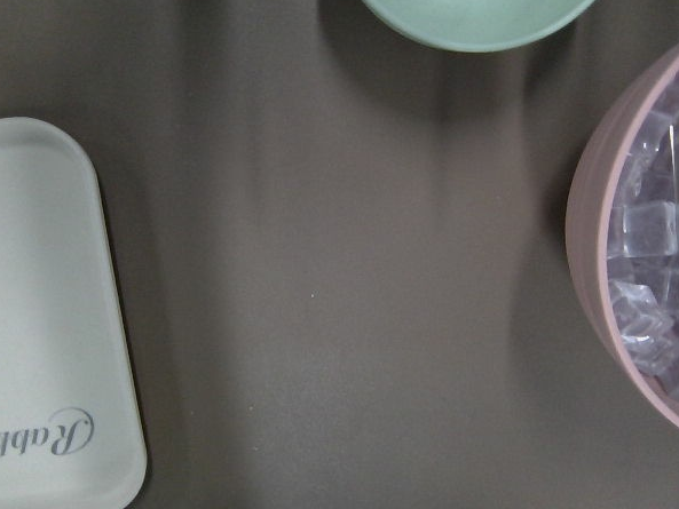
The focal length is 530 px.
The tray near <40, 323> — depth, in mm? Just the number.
289
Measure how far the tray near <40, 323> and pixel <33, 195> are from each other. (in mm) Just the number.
70
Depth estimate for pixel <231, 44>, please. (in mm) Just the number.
270
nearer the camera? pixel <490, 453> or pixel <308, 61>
pixel <308, 61>
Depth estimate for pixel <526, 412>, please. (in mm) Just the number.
314
